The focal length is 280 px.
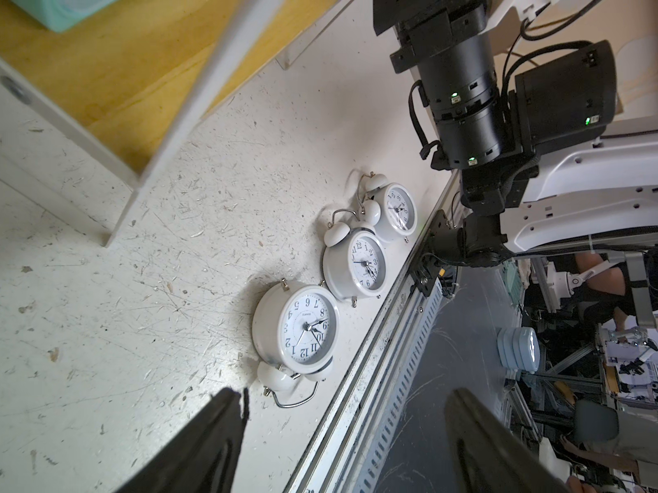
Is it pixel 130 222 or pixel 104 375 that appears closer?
pixel 104 375

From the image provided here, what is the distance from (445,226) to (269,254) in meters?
0.424

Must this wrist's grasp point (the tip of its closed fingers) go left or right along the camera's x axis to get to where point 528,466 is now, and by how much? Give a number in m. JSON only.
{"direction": "right", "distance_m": 0.038}

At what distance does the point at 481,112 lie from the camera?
225 millimetres

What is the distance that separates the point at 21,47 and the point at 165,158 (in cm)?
4.9

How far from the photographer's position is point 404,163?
532 mm

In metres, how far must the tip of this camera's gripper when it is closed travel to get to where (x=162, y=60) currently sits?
0.136

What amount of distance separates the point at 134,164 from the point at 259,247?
20.6 centimetres

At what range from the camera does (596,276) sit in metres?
1.097

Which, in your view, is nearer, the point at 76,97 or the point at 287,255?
the point at 76,97

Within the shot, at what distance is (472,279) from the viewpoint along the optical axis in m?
0.667

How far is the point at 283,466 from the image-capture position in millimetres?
285

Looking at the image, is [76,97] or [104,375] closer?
[76,97]

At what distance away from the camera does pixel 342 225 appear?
34.6cm

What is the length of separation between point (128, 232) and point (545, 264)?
150.1cm

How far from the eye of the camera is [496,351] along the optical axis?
70.9 centimetres

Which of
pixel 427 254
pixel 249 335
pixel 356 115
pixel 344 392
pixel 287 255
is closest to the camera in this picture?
pixel 249 335

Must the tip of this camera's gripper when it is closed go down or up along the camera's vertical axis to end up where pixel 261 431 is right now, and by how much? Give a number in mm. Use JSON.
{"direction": "down", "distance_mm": 120}

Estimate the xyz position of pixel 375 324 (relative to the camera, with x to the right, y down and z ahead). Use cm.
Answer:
(7.1, 10.9, 41.0)

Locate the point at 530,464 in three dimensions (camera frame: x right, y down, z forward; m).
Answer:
(0.046, 0.046, 0.059)

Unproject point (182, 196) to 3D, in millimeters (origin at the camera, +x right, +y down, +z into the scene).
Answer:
(-132, -43, 259)

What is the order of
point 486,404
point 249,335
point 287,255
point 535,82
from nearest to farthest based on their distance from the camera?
point 535,82
point 249,335
point 287,255
point 486,404

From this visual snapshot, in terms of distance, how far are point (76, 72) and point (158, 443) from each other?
9.43 inches

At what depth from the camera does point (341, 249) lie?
0.338 metres

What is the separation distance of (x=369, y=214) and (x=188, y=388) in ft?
0.921

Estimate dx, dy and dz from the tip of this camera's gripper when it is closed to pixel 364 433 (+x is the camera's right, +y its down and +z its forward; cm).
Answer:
(4.2, 17.8, 26.2)

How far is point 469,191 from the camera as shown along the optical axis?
0.292m
